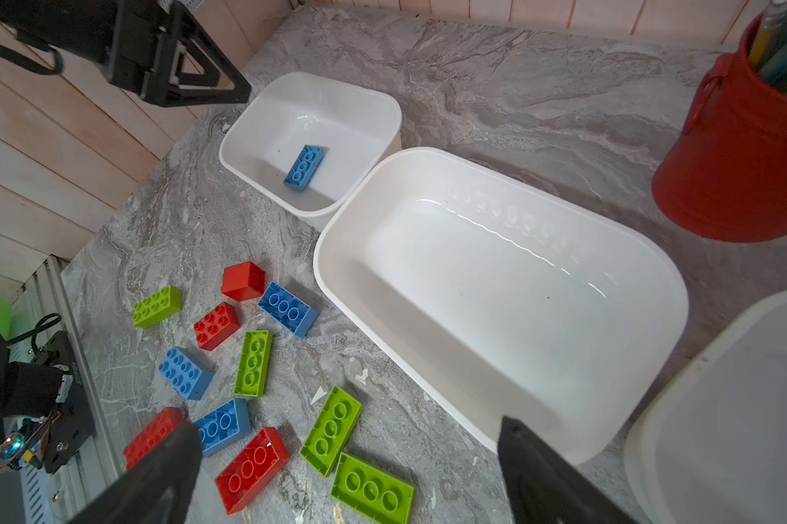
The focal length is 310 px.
1. In a pixel editor, which arrow, right or left, would you hold to drag a marker placed on the lime green lego seen at (162,304) over to the green brick seen at (336,421)?
Right.
2. If the lime green lego seen at (162,304) shifted slightly left in the frame, would the horizontal distance between the lime green lego seen at (162,304) and the green brick seen at (336,421) shrink?
No.
3. First claim: the lime green lego seen at (162,304) is closer to the camera than the long red lego seen at (260,461). Second claim: the long red lego seen at (260,461) is closer to the camera than the lime green lego seen at (162,304). Which should be accepted, the first claim or the second claim?
The second claim.
